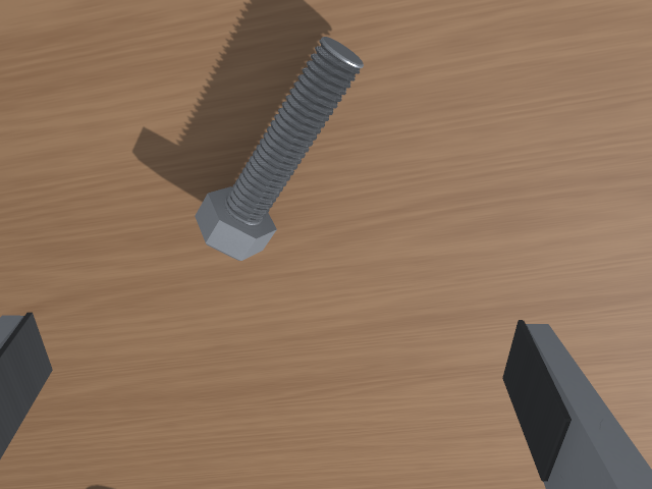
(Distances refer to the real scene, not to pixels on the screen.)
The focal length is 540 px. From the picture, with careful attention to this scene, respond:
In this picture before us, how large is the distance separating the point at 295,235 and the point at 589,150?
4.44 inches

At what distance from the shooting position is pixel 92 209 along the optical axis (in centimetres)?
21.1

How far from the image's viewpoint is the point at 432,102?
186 mm

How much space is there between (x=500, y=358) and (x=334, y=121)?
0.140m

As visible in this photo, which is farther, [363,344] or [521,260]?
[363,344]

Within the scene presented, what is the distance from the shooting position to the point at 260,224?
0.197 meters

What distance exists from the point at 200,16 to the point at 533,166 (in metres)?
0.128

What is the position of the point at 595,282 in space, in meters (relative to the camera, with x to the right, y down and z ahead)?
(0.113, 0.016, 0.228)

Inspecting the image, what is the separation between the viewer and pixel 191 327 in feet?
0.806

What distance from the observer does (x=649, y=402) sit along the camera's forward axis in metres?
0.269

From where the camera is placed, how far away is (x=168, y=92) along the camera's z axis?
185 mm

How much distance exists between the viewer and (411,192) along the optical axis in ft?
0.674

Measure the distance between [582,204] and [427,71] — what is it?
0.081 meters

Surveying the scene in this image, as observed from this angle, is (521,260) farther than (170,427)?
No

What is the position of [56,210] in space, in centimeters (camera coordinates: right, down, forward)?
(-10.8, -1.4, 21.2)

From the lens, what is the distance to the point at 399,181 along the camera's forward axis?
0.203 metres

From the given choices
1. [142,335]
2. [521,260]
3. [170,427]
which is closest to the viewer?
[521,260]
